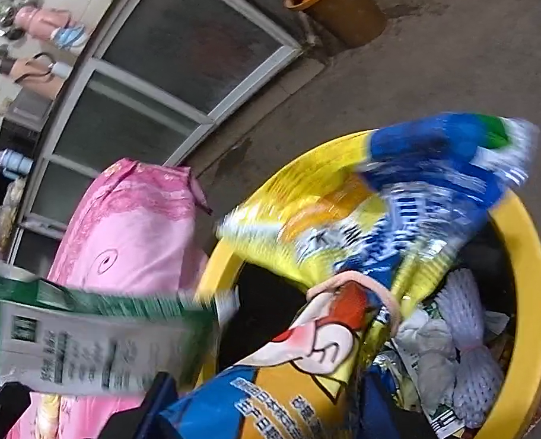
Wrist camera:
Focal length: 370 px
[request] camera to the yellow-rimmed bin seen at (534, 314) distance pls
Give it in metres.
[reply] 0.126
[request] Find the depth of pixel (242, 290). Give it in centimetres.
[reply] 31.6
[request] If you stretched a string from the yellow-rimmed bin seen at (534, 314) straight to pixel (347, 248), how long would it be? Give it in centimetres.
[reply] 9.2
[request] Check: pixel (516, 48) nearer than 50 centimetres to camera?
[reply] No.
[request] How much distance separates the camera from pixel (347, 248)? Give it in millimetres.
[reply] 138
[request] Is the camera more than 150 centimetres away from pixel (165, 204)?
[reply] No.
